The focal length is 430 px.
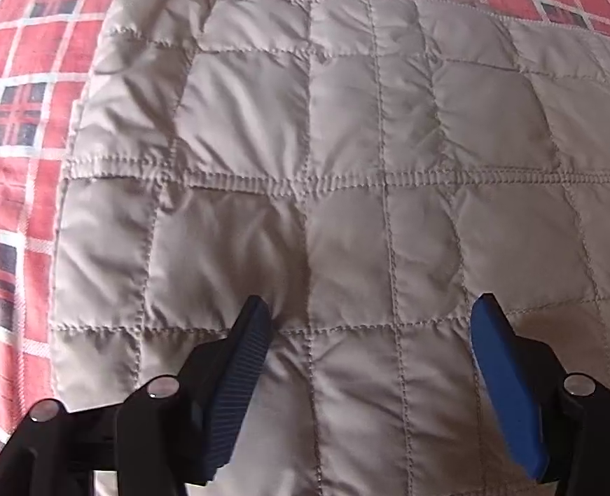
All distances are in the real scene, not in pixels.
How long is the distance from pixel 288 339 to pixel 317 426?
0.028 m

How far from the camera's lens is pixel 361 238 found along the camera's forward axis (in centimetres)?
14.0

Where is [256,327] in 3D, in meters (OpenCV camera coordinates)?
(-0.013, 0.021, 0.112)

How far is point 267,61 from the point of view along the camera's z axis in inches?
6.45

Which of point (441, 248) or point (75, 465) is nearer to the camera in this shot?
point (75, 465)

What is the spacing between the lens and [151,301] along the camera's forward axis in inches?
4.74

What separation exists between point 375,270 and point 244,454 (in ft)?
0.233

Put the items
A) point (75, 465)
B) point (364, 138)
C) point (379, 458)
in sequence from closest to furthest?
point (75, 465), point (379, 458), point (364, 138)

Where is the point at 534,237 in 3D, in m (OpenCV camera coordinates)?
(0.081, -0.002, 0.138)

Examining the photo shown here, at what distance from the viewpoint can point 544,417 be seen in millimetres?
68

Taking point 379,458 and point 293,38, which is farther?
point 293,38

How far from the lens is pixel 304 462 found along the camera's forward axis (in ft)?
0.373

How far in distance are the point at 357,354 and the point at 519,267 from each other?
0.207 ft

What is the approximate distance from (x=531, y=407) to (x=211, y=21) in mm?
187

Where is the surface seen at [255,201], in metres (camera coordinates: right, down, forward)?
(-0.016, -0.015, 0.142)

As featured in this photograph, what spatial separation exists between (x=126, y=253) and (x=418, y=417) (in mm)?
100

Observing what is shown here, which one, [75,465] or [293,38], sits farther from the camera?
[293,38]

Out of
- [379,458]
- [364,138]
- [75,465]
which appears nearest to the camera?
[75,465]

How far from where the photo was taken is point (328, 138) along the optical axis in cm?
15.3

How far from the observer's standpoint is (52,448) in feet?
0.209

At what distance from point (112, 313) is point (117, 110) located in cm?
7.1

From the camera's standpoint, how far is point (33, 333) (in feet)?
0.562

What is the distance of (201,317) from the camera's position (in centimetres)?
12.3
